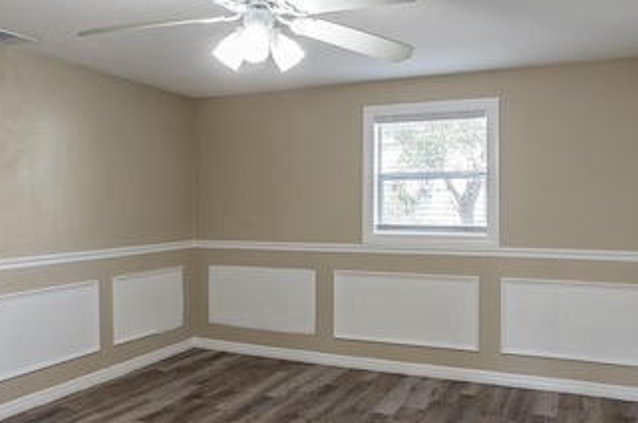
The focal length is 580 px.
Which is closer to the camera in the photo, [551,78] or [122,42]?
[122,42]

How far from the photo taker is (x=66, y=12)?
117 inches

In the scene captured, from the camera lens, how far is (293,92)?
4963 mm

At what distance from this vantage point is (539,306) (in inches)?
166

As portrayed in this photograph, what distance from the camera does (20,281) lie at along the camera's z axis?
3.72 meters

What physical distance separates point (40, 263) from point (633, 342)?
159 inches

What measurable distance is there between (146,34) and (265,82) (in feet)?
4.86

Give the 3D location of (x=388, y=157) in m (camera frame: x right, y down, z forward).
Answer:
(0.56, -0.44, 4.71)

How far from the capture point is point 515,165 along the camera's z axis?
14.1 ft

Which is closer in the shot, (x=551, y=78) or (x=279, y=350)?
(x=551, y=78)

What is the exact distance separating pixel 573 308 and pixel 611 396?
0.62 metres

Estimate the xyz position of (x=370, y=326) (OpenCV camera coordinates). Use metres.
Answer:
(0.42, 0.93, 4.71)

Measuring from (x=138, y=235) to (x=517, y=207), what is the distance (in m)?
2.98

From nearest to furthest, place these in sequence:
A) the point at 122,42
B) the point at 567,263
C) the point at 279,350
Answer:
the point at 122,42, the point at 567,263, the point at 279,350

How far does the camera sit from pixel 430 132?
4.60m

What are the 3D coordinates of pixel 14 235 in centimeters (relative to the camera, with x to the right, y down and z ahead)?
(-197, 15, 369)

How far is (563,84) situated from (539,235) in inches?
42.8

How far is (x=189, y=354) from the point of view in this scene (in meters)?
5.08

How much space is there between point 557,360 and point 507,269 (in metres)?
0.72

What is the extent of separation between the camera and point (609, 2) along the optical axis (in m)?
2.89

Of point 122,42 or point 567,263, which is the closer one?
point 122,42

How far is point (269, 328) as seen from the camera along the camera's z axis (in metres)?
5.07

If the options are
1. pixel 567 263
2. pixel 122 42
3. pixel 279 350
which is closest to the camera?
pixel 122 42
